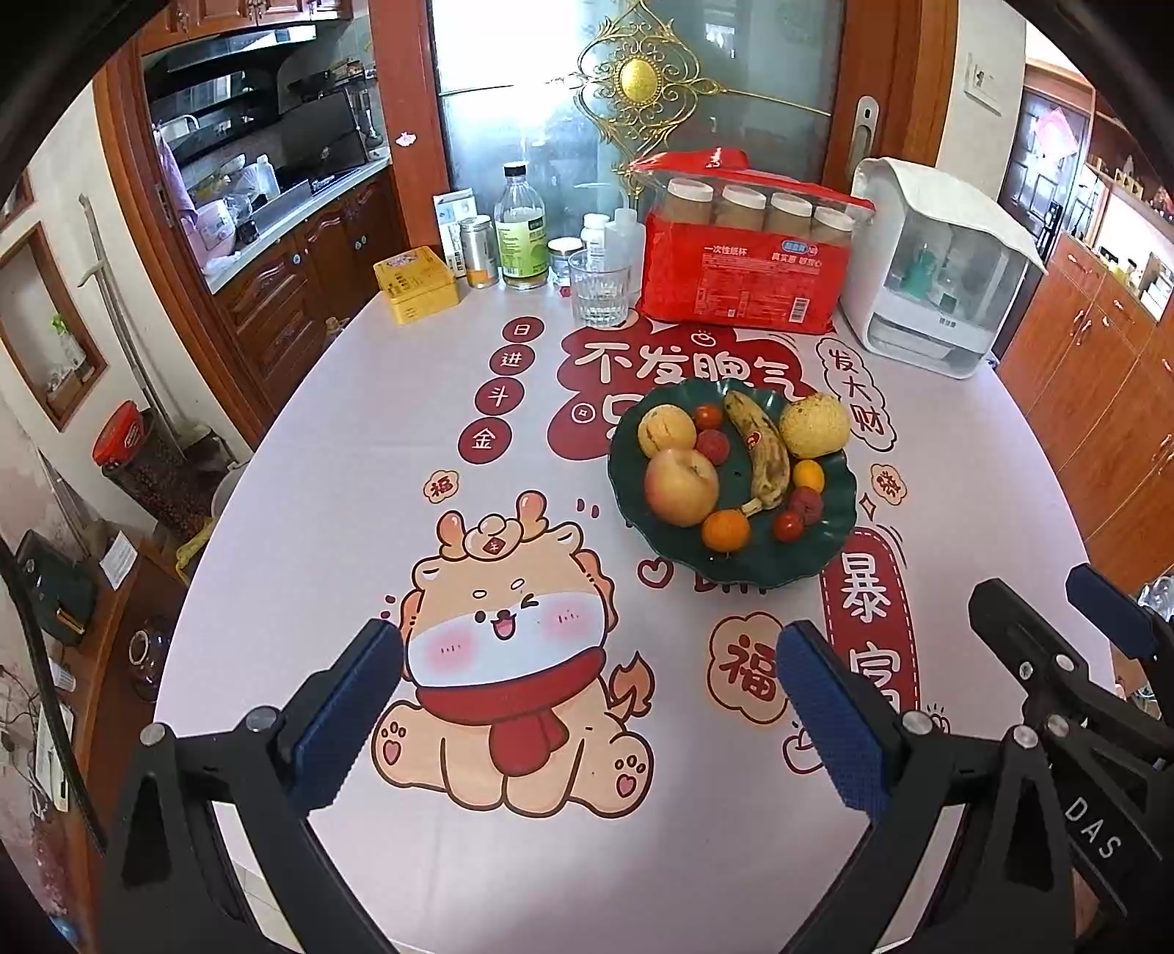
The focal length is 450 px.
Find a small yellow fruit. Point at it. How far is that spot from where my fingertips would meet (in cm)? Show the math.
Where the fingertips would meet: pixel (583, 615), depth ≈ 13.1 cm
Small yellow fruit: pixel (666, 430), depth ≈ 38.2 cm
Forward = object depth - fingertip depth = 38.2 - 13.1 = 25.1 cm
Right of the fingertips ≈ 7.1 cm
Down from the fingertips ≈ -9.3 cm
Total distance = √(forward² + right² + down²) = √(25.1² + 7.1² + (-9.3)²) = 27.7 cm
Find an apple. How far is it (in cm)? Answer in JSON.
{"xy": [680, 486], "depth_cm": 34.2}
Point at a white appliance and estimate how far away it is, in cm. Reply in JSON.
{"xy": [942, 271], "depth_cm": 41.4}
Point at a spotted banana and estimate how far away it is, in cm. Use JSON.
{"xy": [763, 456], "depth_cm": 38.5}
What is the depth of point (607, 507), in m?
0.40
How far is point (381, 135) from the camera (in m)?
1.51
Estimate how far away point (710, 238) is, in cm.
45.4
